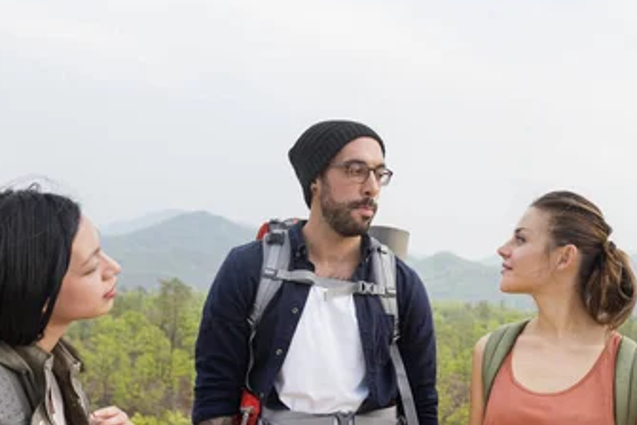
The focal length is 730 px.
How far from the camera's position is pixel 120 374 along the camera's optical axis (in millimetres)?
34136

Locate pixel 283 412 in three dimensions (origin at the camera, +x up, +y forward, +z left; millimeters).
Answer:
(-850, 3086, 146)

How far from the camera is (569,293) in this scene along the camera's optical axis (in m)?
2.85

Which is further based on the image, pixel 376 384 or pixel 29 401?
pixel 376 384

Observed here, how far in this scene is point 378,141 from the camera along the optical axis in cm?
346

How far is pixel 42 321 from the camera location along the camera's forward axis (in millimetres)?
2246

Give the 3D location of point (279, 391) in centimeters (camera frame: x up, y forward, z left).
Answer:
(-77, 312, 16)

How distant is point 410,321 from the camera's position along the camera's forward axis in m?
3.32

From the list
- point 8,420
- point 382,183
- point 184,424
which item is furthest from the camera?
point 184,424

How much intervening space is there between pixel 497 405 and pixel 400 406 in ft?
2.18

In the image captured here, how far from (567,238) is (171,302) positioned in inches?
1629

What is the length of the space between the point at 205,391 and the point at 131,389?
3236cm

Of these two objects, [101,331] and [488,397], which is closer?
[488,397]

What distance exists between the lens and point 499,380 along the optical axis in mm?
2786

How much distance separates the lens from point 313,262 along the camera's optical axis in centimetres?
333

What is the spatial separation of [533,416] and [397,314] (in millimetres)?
880

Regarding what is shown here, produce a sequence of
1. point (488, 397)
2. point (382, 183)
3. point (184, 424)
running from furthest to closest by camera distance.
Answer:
1. point (184, 424)
2. point (382, 183)
3. point (488, 397)

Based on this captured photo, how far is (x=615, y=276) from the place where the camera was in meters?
2.78

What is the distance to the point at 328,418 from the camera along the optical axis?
3.07 m

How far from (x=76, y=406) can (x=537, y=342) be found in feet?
5.64

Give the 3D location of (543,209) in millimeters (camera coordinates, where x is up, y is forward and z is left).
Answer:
(12, 2947, -936)

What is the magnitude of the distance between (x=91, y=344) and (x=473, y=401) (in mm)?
37358

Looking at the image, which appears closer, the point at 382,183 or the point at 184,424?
the point at 382,183
